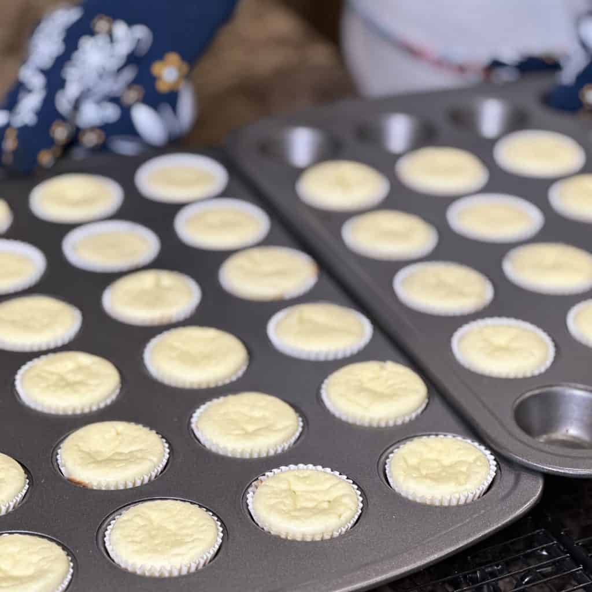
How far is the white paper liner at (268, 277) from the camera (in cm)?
99.5
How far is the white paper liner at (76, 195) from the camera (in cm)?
105.4
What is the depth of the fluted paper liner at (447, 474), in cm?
86.6
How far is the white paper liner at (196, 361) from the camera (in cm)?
93.0
